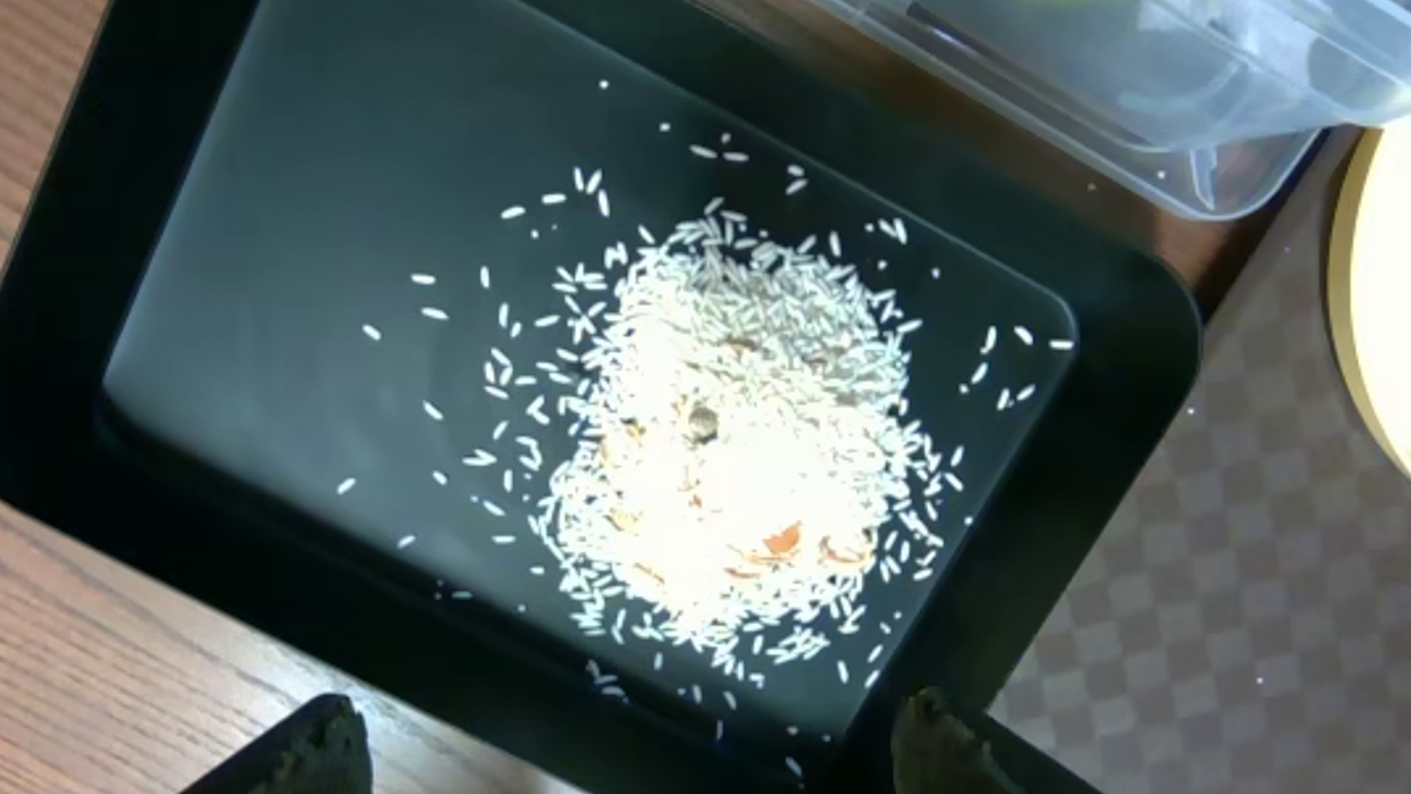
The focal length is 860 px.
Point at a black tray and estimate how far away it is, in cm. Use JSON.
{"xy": [182, 393], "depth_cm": 25.1}
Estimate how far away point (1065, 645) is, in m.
0.258
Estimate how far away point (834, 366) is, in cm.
24.3
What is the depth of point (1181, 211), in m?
0.235
